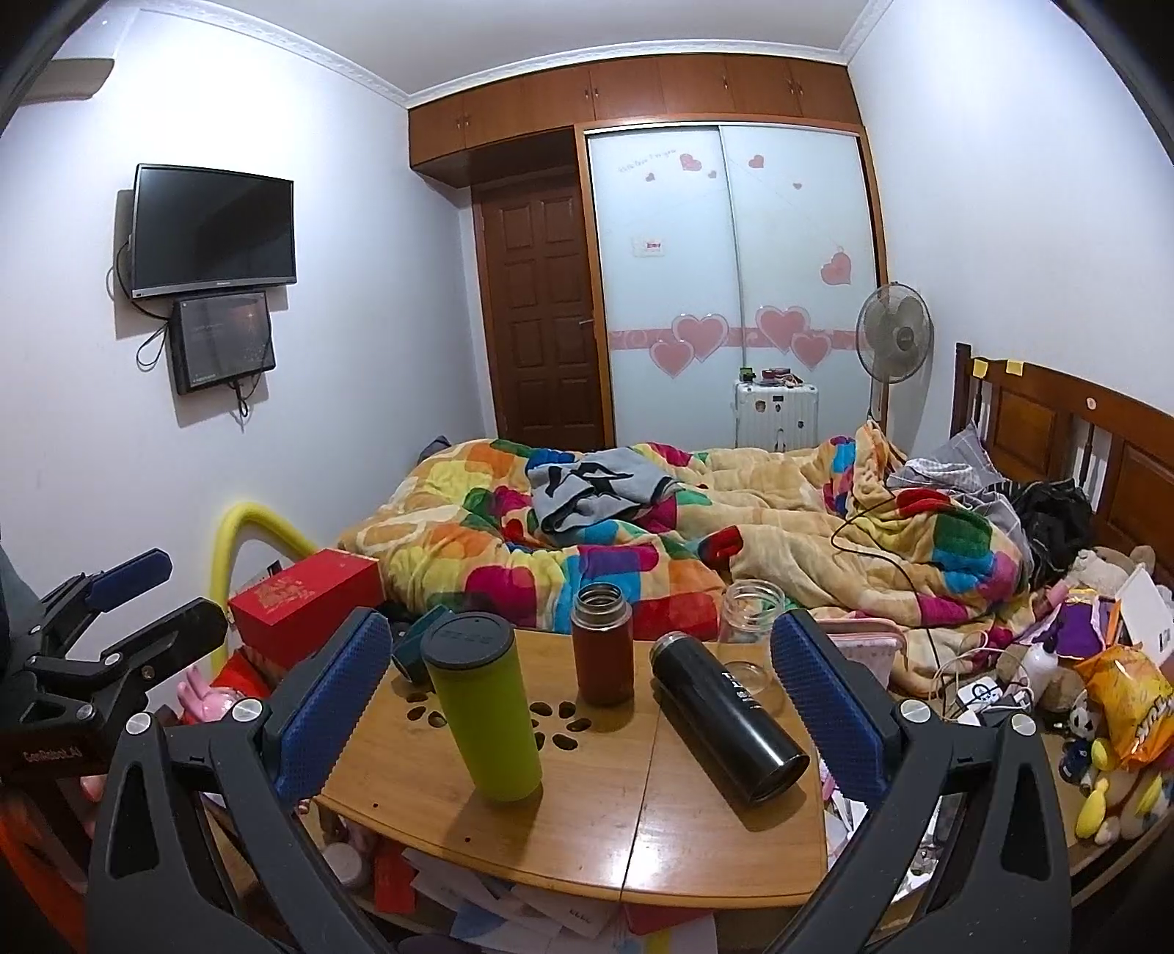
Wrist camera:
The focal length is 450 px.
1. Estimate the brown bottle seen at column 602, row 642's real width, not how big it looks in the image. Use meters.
Around 0.058 meters across.
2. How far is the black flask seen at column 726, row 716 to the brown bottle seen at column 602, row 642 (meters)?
I'd say 0.136 meters.
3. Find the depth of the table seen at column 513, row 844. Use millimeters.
It's about 285 millimeters away.
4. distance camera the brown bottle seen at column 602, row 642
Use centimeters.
Looks like 41.2 centimeters.
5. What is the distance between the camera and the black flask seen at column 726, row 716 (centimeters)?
Looks like 34.5 centimeters.
